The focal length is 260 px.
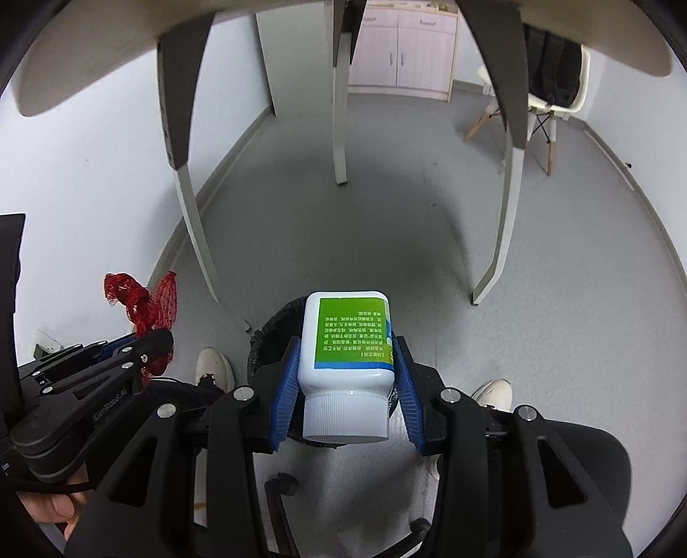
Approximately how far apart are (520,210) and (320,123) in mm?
1153

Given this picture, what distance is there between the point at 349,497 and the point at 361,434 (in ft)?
1.970

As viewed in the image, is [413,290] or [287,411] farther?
[413,290]

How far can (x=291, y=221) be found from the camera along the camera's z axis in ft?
3.013

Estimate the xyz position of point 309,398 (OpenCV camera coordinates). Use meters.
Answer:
(-0.016, 0.046, 0.095)

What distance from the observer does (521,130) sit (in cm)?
26.8

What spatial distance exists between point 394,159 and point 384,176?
0.148 meters

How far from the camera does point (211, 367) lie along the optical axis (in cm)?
58.9

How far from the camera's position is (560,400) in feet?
1.740

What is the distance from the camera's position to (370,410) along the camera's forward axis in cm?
8.7

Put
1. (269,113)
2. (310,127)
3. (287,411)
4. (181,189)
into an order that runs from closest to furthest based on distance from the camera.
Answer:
(287,411) < (181,189) < (310,127) < (269,113)

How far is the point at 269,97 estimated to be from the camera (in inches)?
55.62

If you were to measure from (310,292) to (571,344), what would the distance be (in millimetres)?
860

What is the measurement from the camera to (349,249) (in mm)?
838

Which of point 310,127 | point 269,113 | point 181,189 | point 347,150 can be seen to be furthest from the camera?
point 269,113

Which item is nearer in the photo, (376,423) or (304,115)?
(376,423)

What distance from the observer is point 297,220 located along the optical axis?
919 millimetres

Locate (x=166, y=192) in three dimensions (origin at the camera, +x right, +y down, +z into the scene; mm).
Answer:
(-685, -322, 772)

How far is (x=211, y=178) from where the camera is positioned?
1.030m

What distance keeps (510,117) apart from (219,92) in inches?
49.56

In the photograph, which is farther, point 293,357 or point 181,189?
point 181,189

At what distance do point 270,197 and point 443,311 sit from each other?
0.777 m

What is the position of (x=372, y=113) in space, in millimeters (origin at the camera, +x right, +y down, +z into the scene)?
(133, -1011, 1384)
